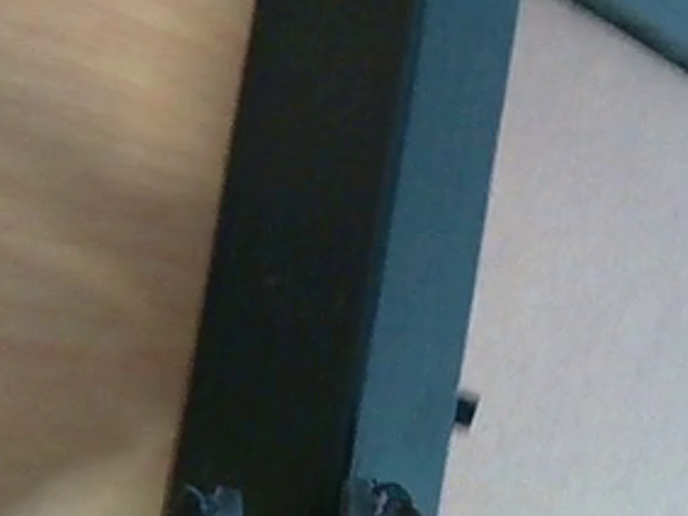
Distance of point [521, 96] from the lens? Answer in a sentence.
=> In this image, the depth of point [521, 96] is roughly 12.5 cm.
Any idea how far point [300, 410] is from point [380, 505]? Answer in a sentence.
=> The direct distance between point [300, 410] and point [380, 505] works out to 1.4 cm.
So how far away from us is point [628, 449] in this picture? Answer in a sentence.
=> Measured from the camera, point [628, 449] is 16.2 cm away.
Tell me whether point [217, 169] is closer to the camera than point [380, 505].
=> no
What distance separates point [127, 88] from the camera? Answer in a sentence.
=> The z-distance from the camera to point [127, 88] is 10.0 cm.
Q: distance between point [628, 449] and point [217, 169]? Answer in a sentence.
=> The real-world distance between point [628, 449] and point [217, 169] is approximately 9.0 cm.
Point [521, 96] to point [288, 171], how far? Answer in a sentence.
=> Measured point to point, point [521, 96] and point [288, 171] are 3.9 cm apart.
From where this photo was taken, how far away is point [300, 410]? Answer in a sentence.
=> From the lens, point [300, 410] is about 9.6 cm away.
